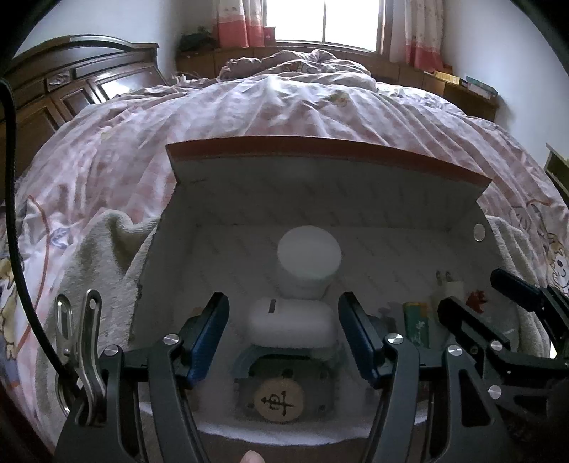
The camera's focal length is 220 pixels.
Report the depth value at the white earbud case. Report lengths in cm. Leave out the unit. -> 11.5
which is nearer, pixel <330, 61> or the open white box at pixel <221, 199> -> open white box at pixel <221, 199>
